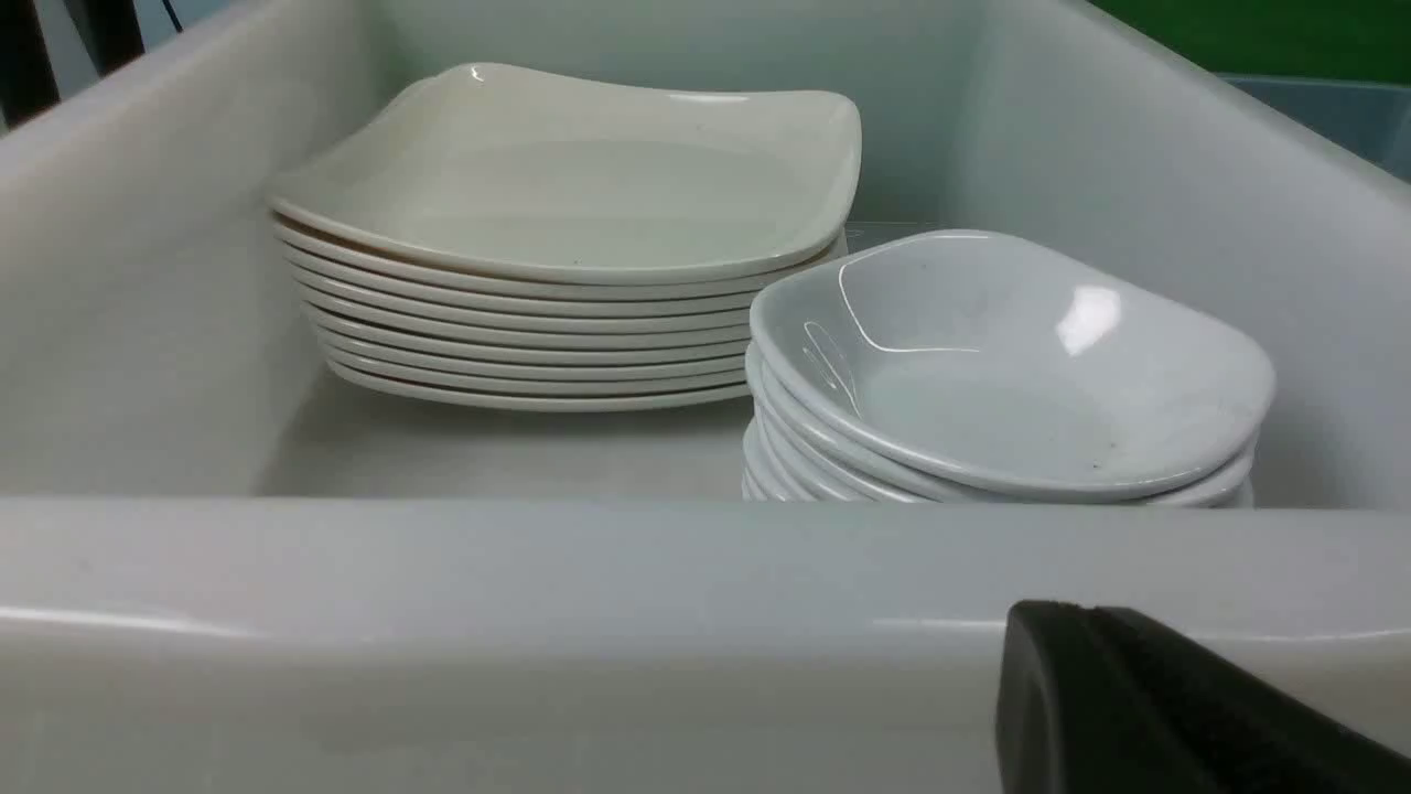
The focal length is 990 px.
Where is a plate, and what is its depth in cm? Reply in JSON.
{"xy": [531, 174], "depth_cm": 48.3}
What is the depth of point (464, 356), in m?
0.39
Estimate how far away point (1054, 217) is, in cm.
48.4
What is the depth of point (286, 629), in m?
0.13
